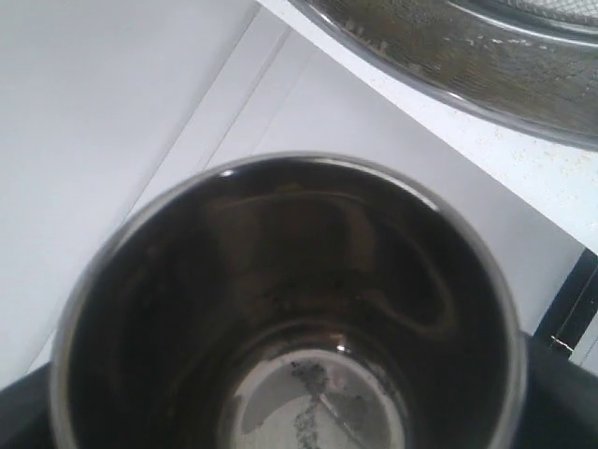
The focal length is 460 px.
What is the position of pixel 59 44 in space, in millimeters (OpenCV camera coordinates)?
(-384, -257, 750)

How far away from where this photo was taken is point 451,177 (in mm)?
914

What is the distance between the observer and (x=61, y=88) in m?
0.758

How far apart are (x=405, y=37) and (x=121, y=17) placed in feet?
2.324

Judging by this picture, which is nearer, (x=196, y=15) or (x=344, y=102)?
(x=196, y=15)

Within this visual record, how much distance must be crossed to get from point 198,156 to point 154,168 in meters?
0.078

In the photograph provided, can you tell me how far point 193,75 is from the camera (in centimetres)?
80.8

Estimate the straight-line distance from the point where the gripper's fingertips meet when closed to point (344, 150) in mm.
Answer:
776

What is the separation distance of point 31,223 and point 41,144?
130 millimetres

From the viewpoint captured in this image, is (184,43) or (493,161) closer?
(493,161)

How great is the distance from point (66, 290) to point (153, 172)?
0.247 m

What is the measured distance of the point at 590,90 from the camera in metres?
0.168

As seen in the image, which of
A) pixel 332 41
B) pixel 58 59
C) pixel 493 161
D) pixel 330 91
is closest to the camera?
pixel 332 41

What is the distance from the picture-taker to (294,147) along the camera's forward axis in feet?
2.821

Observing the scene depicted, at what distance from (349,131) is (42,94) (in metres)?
0.529

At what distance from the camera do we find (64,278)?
0.788 meters

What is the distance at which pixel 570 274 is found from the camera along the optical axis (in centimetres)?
99.1

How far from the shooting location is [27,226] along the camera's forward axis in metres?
0.766

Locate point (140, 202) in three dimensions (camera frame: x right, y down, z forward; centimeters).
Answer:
(-27.5, -0.2, 80.9)

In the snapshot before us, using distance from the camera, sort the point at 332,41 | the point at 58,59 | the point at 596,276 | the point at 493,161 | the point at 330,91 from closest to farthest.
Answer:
the point at 332,41, the point at 493,161, the point at 58,59, the point at 330,91, the point at 596,276

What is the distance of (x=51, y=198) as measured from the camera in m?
0.770

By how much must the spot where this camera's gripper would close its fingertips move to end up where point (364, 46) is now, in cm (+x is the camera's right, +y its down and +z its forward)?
(2.6, -9.6, 6.9)

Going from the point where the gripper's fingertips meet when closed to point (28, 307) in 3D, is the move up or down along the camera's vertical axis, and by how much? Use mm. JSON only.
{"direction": "down", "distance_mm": 141}

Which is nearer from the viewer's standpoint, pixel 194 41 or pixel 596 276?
pixel 194 41

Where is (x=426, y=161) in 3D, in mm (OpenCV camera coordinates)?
(254, -83, 905)

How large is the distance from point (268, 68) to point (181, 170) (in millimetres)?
242

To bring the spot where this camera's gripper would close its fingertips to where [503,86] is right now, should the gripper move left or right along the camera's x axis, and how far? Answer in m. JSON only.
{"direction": "right", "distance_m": 0.080}
